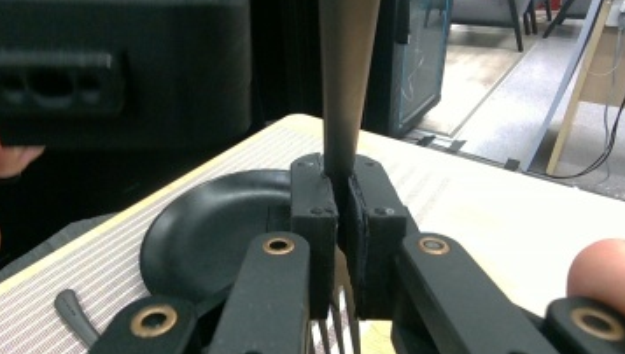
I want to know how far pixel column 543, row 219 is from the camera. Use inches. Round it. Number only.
16
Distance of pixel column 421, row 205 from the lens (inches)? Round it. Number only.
17
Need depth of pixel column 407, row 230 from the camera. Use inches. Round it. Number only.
3
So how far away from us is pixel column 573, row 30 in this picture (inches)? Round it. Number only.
130
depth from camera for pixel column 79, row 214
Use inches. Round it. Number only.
46
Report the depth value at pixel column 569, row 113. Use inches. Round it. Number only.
57
